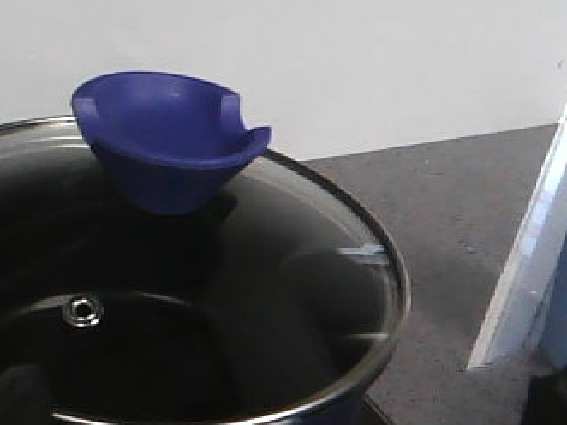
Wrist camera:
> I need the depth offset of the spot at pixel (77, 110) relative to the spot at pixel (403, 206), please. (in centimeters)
Roughly -38 cm.
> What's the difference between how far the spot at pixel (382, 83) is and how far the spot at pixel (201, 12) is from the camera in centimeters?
Around 13 cm, I think.
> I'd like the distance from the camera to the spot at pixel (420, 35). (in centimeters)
Maybe 68 cm.
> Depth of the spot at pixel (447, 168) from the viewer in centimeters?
Around 69 cm.
